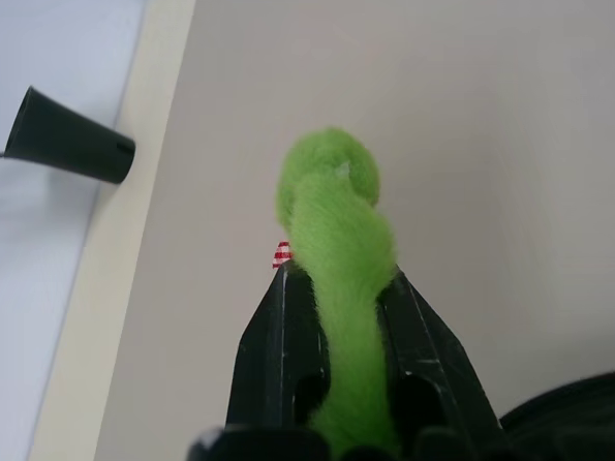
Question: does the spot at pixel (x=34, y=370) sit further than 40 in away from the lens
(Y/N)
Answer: N

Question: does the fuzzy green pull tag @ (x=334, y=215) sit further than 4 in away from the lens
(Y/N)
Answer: N

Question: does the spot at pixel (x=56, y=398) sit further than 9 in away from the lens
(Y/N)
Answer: Y

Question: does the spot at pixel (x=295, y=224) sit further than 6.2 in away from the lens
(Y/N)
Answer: N

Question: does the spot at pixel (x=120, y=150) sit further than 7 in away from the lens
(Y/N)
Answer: Y

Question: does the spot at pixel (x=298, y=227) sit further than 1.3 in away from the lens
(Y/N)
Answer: Y

